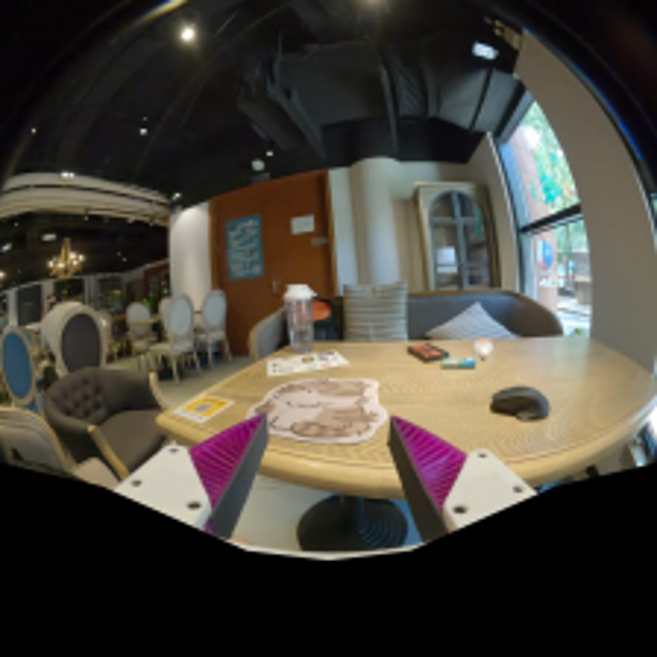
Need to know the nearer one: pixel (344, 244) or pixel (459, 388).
pixel (459, 388)
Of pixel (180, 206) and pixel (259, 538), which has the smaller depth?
pixel (259, 538)
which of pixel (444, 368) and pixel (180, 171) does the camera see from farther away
pixel (180, 171)
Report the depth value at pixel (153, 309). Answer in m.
4.46
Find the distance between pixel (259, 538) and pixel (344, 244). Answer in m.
3.01
